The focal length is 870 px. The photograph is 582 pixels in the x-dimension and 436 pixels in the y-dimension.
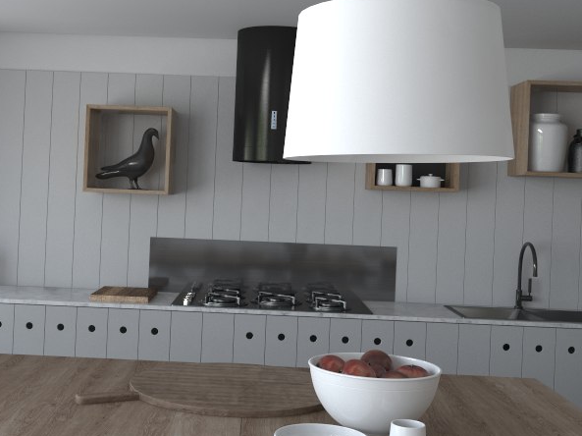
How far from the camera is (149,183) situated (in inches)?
186

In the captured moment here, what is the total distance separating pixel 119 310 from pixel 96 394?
1.93 metres

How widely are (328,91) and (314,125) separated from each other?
0.22ft

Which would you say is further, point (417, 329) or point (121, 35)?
point (121, 35)

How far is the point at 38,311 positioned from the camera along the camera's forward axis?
4152 mm

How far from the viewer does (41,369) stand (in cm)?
262

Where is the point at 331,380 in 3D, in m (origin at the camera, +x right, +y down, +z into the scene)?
(0.09, 0.37, 2.00)

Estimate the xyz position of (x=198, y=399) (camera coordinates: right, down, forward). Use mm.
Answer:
(-241, 473, 2279)

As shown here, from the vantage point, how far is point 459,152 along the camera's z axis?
5.07ft

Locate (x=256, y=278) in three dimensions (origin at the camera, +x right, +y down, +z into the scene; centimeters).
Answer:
(-19, 33, 475)

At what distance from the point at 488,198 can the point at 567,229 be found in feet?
1.49

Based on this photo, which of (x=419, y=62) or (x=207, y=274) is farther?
(x=207, y=274)

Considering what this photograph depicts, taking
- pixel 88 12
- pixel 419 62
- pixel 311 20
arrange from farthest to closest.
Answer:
pixel 88 12 → pixel 311 20 → pixel 419 62

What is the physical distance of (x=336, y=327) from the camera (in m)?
4.20

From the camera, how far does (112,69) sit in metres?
4.70

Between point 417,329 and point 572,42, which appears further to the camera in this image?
point 572,42

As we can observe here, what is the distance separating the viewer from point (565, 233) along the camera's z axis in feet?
15.8

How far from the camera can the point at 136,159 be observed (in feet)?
14.8

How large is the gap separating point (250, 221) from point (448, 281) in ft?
3.66

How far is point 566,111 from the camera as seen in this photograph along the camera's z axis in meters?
4.79

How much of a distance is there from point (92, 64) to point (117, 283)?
122 cm

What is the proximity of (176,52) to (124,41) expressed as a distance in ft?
0.97

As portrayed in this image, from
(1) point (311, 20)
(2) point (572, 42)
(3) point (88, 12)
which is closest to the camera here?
(1) point (311, 20)
